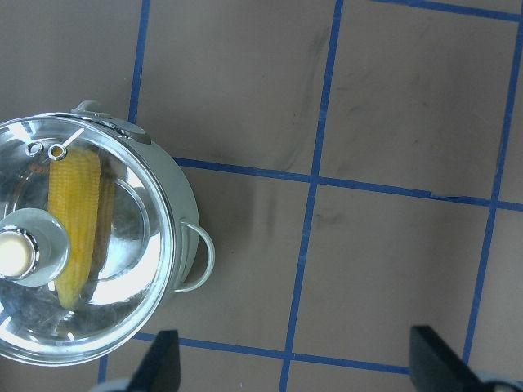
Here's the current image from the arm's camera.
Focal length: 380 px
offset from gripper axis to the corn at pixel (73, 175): left by 210 mm / up by 58 mm
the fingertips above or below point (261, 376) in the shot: above
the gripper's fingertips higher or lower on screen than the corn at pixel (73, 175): lower
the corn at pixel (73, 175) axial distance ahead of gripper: 240 mm
